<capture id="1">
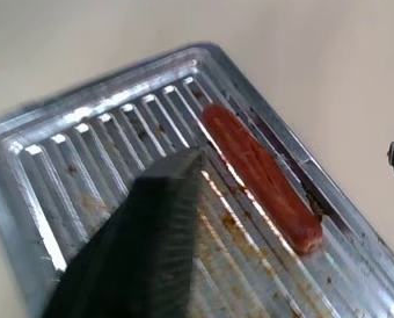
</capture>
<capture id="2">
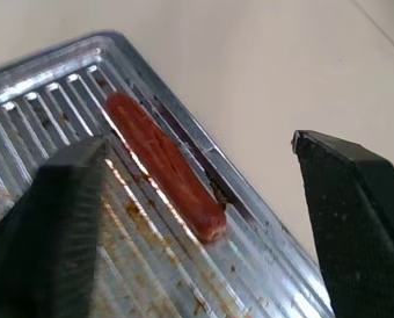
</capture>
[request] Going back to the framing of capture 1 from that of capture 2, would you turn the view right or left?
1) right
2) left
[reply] 2
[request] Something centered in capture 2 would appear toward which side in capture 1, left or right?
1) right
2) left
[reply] 1
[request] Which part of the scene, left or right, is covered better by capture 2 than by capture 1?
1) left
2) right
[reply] 2
